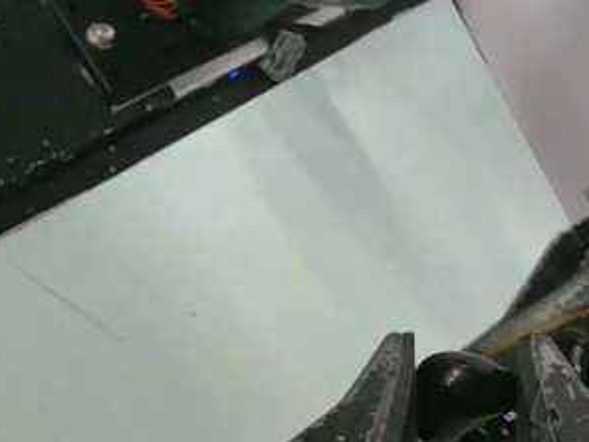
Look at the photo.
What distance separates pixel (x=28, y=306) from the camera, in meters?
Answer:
0.443 m from the camera.
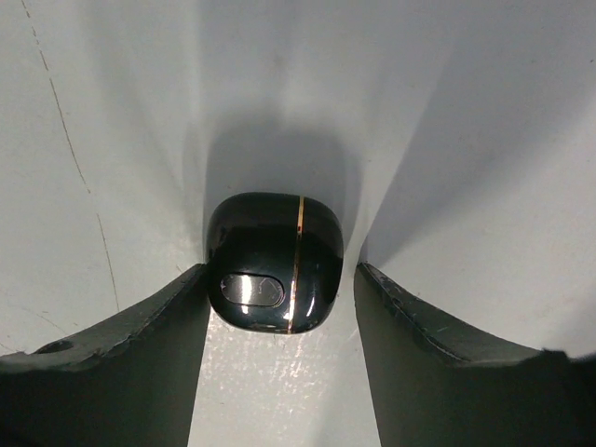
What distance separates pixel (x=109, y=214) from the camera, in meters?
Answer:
0.140 m from the camera.
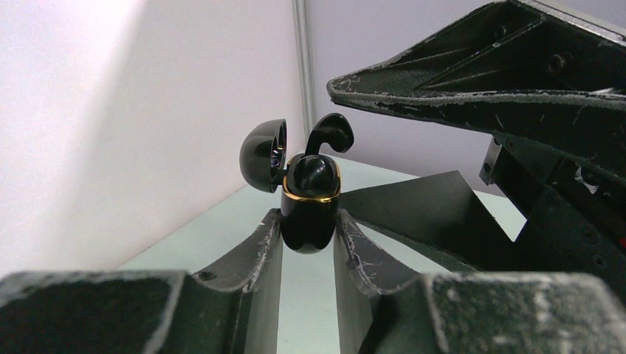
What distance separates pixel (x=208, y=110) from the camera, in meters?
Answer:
0.688 m from the camera.
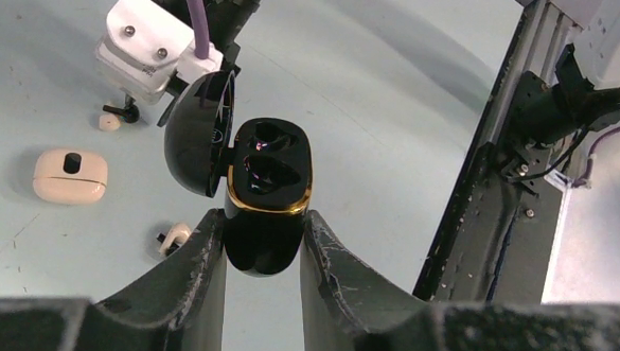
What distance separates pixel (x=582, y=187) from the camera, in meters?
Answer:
0.635 m from the camera.
